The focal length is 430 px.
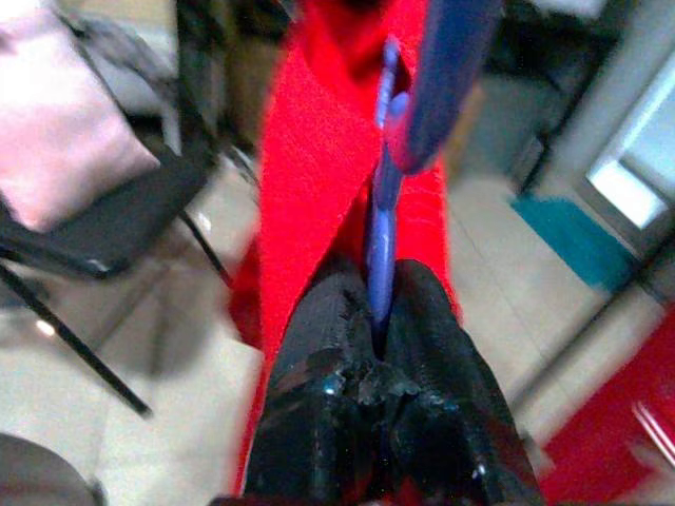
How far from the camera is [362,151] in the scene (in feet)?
0.28

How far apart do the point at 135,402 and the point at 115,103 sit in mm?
598

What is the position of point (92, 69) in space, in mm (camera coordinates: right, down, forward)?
(-445, -329, 789)

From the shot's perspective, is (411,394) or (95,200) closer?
(411,394)

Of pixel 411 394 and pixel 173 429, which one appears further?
pixel 173 429

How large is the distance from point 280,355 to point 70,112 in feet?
2.79

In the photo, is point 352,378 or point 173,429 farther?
point 173,429

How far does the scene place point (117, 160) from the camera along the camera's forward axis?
829 mm

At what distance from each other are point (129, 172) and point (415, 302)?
91.5 centimetres

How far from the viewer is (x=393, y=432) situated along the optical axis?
0.200 feet

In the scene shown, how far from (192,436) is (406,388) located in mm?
913

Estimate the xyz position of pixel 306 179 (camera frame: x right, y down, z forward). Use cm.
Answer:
(-0.6, -1.5, 9.7)

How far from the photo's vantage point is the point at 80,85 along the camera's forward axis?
75.8 centimetres

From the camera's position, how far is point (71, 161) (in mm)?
748

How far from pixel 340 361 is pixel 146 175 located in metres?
0.92

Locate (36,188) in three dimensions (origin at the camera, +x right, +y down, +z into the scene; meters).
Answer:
(-0.487, -0.098, 0.702)

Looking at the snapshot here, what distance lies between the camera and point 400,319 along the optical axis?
2.86 inches

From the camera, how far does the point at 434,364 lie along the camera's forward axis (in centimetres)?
6.3

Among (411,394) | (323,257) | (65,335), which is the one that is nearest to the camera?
(411,394)

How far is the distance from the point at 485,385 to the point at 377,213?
3.5cm

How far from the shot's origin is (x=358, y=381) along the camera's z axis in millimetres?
61

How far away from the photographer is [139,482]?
0.79 m

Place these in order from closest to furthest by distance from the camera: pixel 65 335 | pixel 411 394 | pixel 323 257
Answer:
pixel 411 394, pixel 323 257, pixel 65 335
